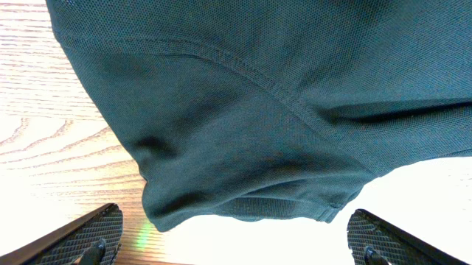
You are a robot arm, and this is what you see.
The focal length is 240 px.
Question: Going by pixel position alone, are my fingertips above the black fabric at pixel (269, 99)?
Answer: no

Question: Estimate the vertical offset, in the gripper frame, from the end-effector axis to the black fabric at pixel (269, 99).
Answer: up: 2.9 centimeters

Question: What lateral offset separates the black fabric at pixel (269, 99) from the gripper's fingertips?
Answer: right: 1.9 centimeters

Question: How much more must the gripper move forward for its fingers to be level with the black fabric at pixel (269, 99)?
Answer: approximately 6.1 centimeters

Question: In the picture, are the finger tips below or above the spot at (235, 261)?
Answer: above

